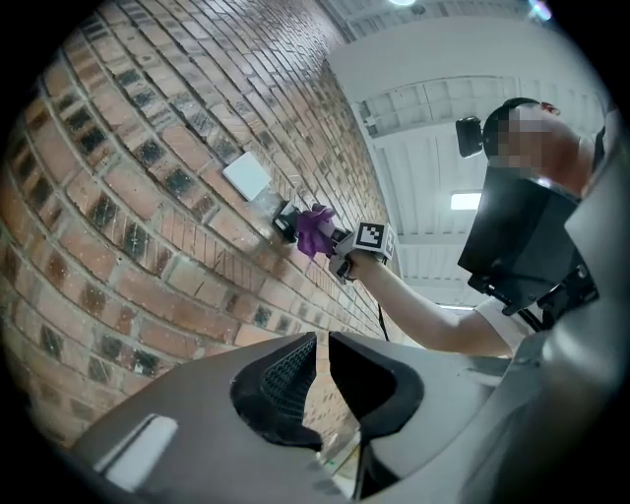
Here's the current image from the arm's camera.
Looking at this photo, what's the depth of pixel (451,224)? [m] 1.530 m
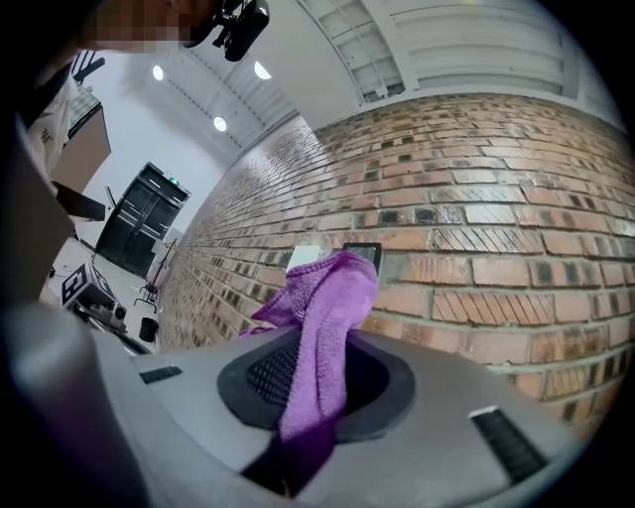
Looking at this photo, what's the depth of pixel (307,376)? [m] 0.074 m
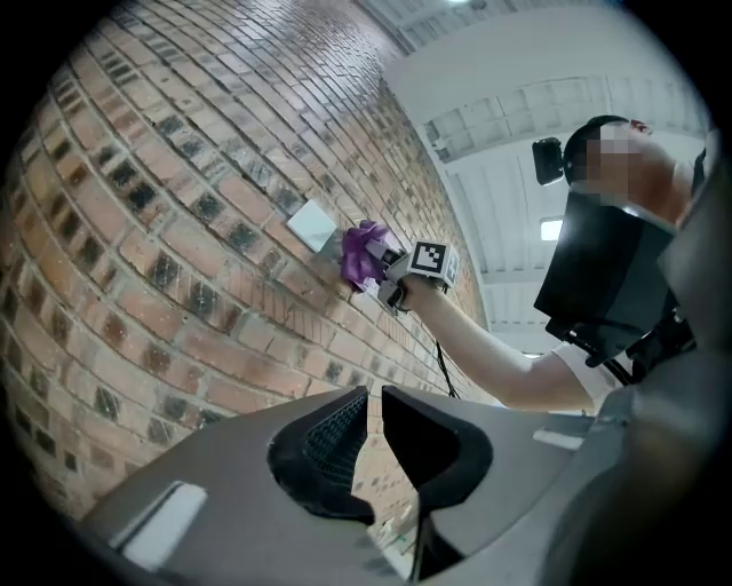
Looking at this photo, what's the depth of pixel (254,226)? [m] 0.271 m
